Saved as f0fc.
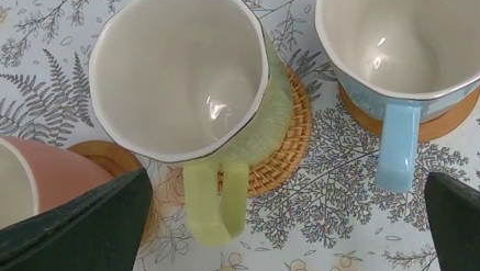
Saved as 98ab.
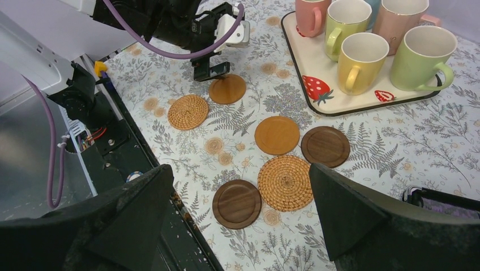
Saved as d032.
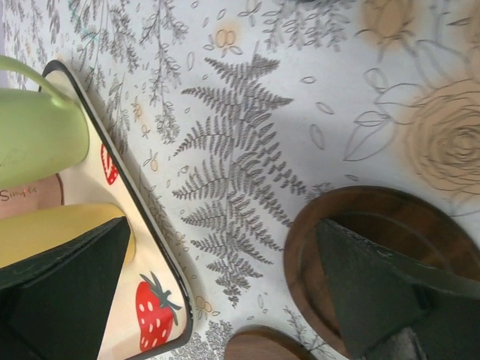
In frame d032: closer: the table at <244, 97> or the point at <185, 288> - the table at <244, 97>
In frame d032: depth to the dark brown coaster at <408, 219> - 133 mm
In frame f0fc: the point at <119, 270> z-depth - 130 mm
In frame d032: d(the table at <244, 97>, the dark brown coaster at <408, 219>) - 98 mm
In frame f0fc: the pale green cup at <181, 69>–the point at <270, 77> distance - 84 mm
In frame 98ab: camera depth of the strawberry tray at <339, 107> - 505 mm
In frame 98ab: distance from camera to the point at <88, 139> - 584 mm
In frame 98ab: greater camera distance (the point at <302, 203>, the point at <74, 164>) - the point at <74, 164>
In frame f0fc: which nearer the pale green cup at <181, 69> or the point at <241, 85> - the pale green cup at <181, 69>
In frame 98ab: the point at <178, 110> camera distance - 577 mm
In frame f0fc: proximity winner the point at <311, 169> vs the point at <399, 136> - the point at <399, 136>
